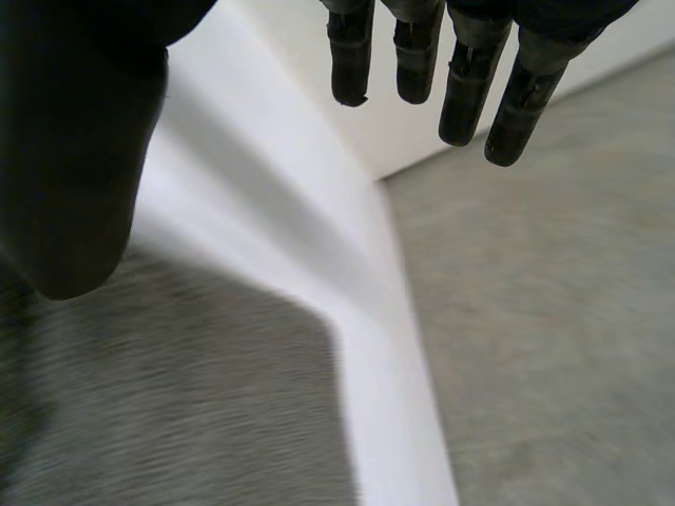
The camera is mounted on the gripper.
From the lens, the spot at x=520, y=429 is about 610mm away.
The camera sees the spot at x=479, y=207 at a depth of 806mm.
From the spot at x=606, y=168 to the spot at x=326, y=114 it is 500mm.
The estimated depth of the spot at x=606, y=168 from the camera is 711mm.
Seen from the camera, the spot at x=326, y=114 lies at a depth of 766mm.
Looking at the spot at x=525, y=179 and the spot at x=523, y=407, what sits nearer the lens is the spot at x=523, y=407.
